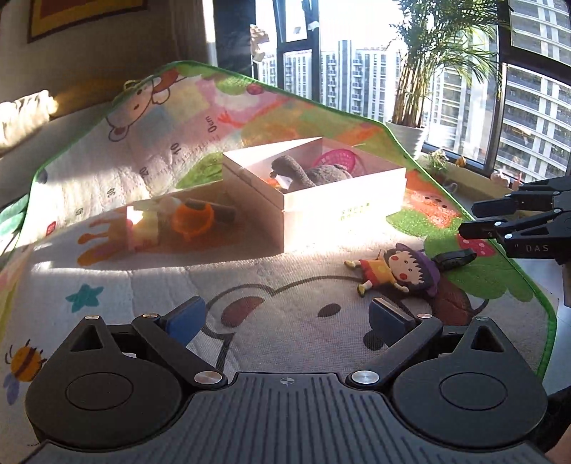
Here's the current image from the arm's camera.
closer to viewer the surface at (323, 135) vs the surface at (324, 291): the surface at (324, 291)
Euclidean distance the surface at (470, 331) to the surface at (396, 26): 2247 mm
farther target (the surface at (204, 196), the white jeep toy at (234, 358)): not found
